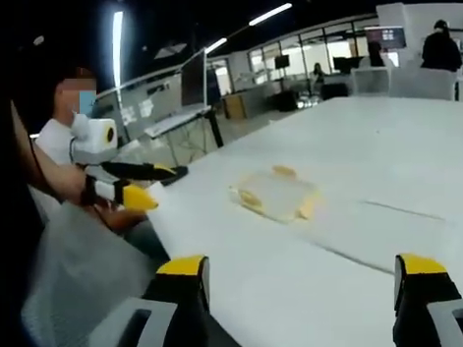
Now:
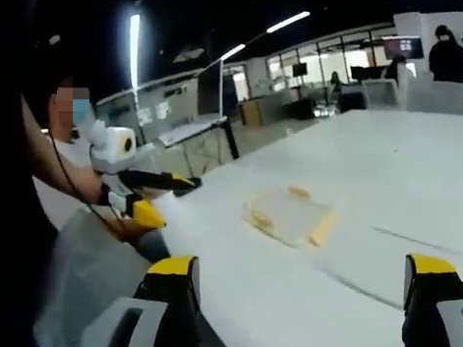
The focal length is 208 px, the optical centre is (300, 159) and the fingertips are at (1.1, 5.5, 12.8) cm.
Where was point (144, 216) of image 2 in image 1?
[135, 200]
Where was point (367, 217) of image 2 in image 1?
[353, 192]
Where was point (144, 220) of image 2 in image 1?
[134, 203]
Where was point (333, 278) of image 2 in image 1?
[323, 249]
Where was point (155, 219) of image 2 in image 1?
[147, 200]
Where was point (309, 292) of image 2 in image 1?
[300, 264]
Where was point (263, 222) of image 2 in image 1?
[251, 201]
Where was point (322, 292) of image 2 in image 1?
[313, 263]
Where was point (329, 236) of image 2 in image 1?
[317, 210]
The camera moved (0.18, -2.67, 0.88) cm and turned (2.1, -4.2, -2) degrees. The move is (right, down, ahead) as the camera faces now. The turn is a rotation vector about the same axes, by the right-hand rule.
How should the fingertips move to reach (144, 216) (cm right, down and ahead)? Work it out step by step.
Match in image 1: (135, 200)
Lens distortion: too large to triangulate
Depth ≈ 20.2 cm
Right of the camera ≈ -19.7 cm
Down from the camera ≈ 7.2 cm
From the fingertips = (right, down, depth) - fingertips = (-19.7, 7.2, 20.2) - (1.1, 5.5, 12.8) = (-20.8, 1.7, 7.4) cm
Between the fingers? no
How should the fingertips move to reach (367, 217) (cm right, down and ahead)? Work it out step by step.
Match in image 1: (353, 192)
Lens distortion: too large to triangulate
Depth ≈ 33.4 cm
Right of the camera ≈ 11.3 cm
Down from the camera ≈ 9.9 cm
From the fingertips = (right, down, depth) - fingertips = (11.3, 9.9, 33.4) - (1.1, 5.5, 12.8) = (10.2, 4.4, 20.6) cm
Between the fingers? no
